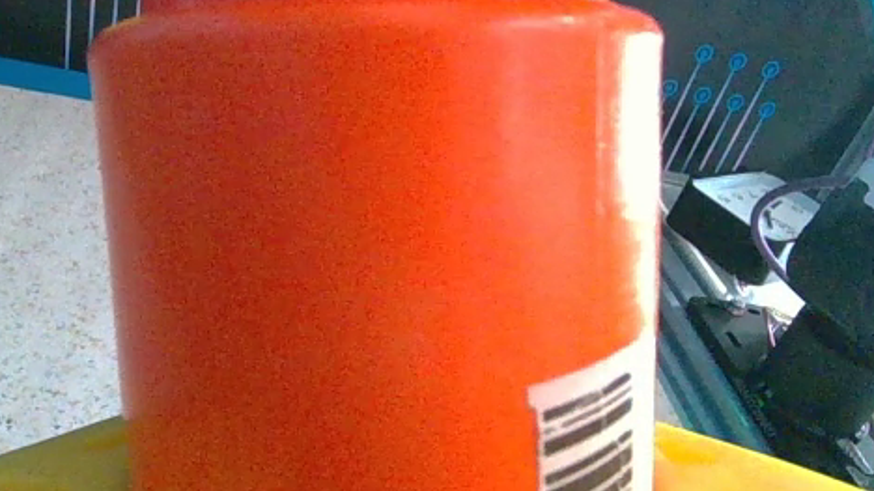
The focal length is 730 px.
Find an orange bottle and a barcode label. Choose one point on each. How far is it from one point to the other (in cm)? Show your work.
Orange bottle: at (376, 96), depth ≈ 4.9 cm
Barcode label: at (596, 454), depth ≈ 5.7 cm
Gap across the image ≈ 3.2 cm
Depth gap = 5.7 - 4.9 = 0.8 cm
Distance = √(gap across the image² + depth gap²) = √(3.2² + 0.8²) = 3.3 cm
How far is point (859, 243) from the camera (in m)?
0.383
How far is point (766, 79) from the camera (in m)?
0.688
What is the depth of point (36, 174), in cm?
47.5
